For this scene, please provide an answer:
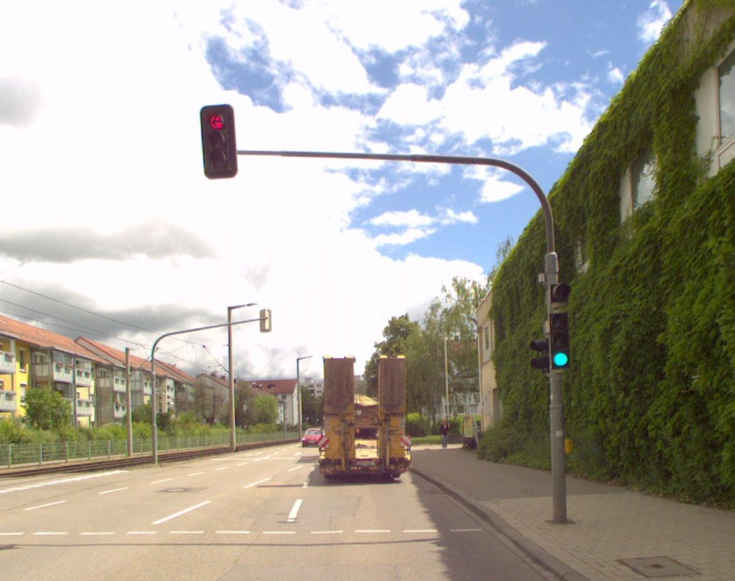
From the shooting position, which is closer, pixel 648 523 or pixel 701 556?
pixel 701 556

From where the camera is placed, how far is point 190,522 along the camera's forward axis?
32.7 ft

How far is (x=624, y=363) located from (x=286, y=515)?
289 inches

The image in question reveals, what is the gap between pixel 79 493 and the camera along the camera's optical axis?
49.8 feet

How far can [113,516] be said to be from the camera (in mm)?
10954

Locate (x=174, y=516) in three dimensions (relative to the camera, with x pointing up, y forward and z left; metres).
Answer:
(-4.04, 10.82, 3.54)

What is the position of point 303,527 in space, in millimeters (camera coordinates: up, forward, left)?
(-3661, 9314, 1013)

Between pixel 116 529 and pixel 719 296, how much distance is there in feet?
32.5

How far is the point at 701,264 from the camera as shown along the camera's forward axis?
10.8m

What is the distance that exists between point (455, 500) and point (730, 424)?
5.59 metres

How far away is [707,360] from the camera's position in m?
9.67

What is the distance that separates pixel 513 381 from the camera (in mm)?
24594

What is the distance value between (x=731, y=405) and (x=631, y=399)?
11.0 feet

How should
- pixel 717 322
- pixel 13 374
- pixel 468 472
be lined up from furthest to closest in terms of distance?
pixel 13 374
pixel 468 472
pixel 717 322

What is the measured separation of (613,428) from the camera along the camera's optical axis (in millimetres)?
13082

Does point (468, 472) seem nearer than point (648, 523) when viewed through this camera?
No

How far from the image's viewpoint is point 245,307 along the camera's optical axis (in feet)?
137

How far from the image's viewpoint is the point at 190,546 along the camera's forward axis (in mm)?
7858

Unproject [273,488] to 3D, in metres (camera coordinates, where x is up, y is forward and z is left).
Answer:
(-5.18, 16.01, 2.51)

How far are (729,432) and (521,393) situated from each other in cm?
1414

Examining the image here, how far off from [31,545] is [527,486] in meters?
9.72

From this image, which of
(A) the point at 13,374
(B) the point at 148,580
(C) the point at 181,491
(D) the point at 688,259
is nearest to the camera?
(B) the point at 148,580

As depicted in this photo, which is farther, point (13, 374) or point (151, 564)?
point (13, 374)
